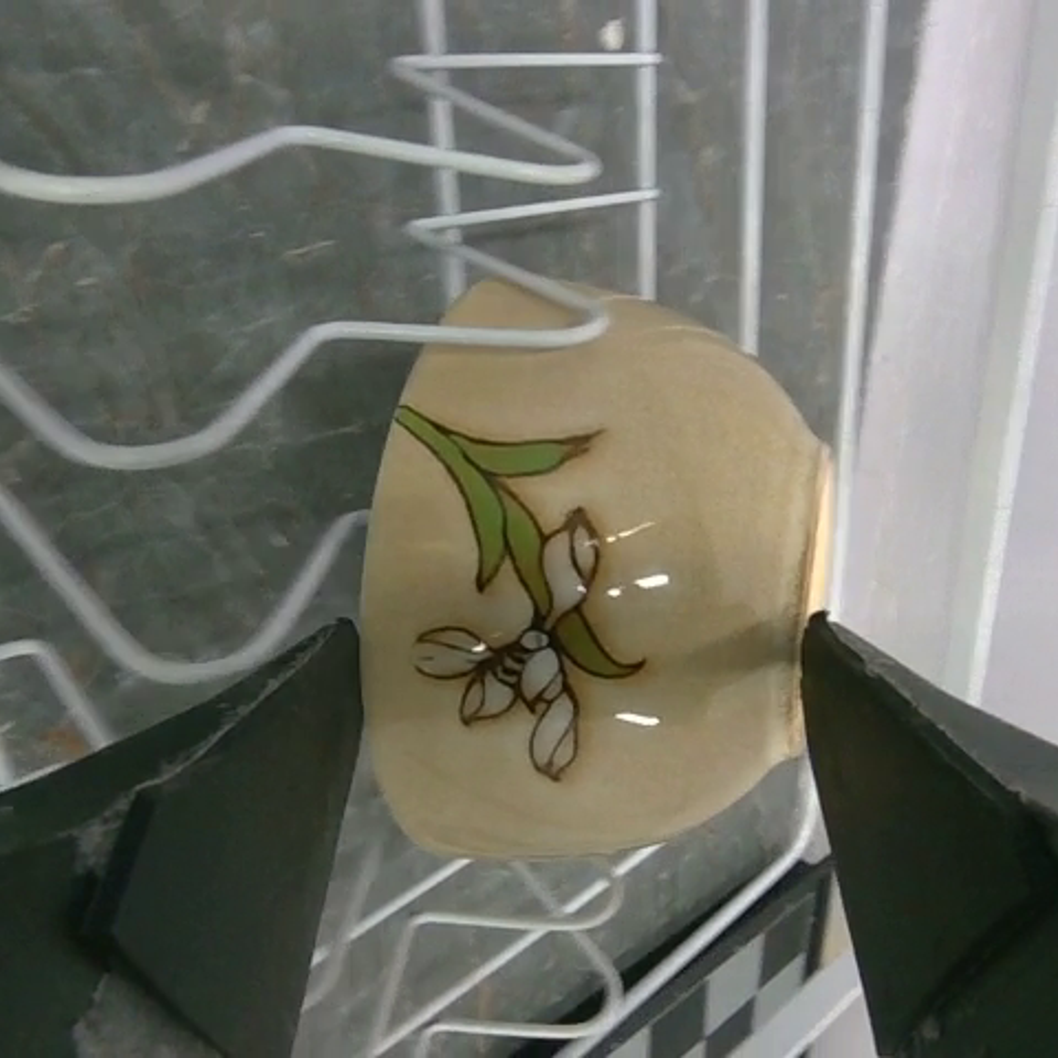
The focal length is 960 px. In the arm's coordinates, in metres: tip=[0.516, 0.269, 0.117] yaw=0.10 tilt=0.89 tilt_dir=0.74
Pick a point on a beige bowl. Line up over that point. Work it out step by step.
Beige bowl: pixel (598, 523)
Going straight down, the gripper lands at: (580, 639)
Error right in the image ~ 0.000 m
Error up in the image ~ 0.021 m
Image right, in the arm's axes = (cos(yaw), sin(yaw)) = (cos(0.10), sin(0.10)) = (0.995, 0.100)
Image up, in the arm's axes = (-sin(yaw), cos(yaw)) = (-0.100, 0.995)
Move = error right * image right + error up * image up = 0.000 * (0.995, 0.100) + 0.021 * (-0.100, 0.995) = (-0.002, 0.021) m
Goal = tip + move = (0.516, 0.269) + (-0.002, 0.021) = (0.514, 0.290) m
Length of the move = sqrt((-0.002)**2 + 0.021**2) = 0.021 m
Already lined up (within 0.02 m)? 0.021 >= 0.02, so no
